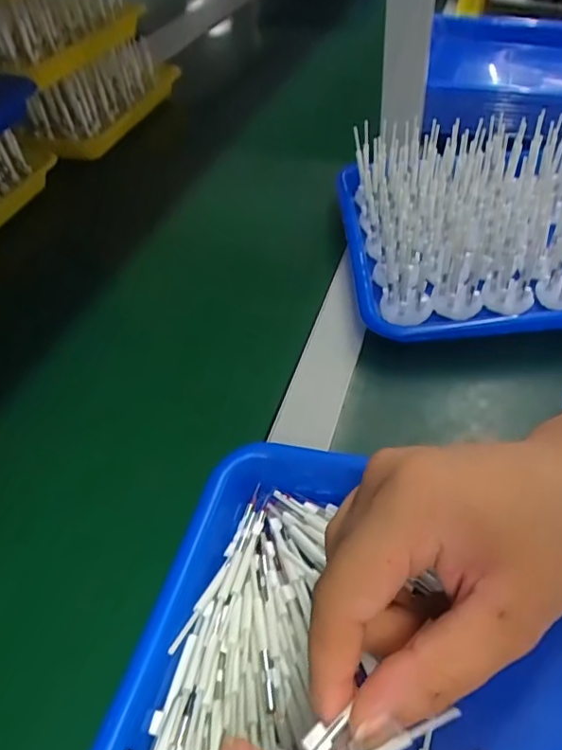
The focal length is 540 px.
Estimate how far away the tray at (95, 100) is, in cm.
62.5
